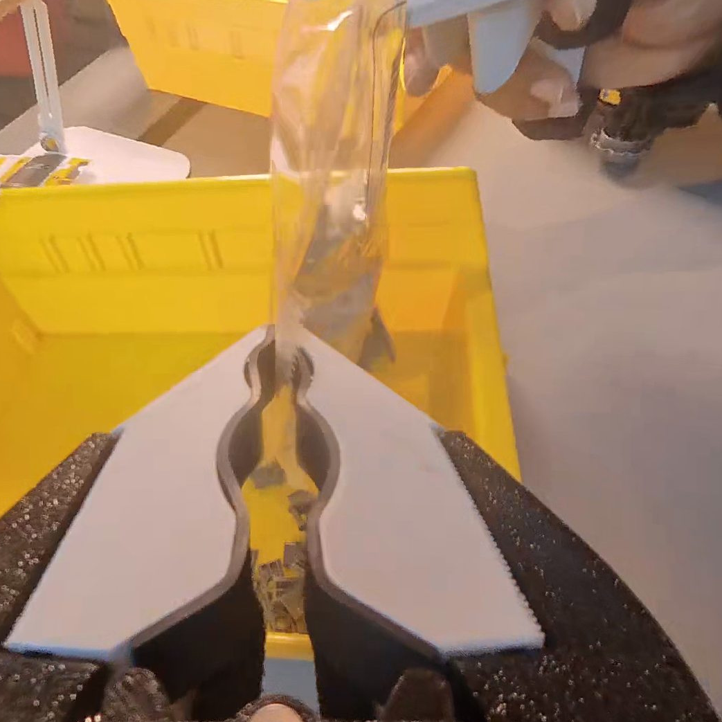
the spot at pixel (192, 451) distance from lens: 8.9 cm
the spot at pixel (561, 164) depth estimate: 44.5 cm
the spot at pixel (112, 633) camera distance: 6.0 cm
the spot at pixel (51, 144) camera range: 45.1 cm
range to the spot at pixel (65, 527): 7.2 cm
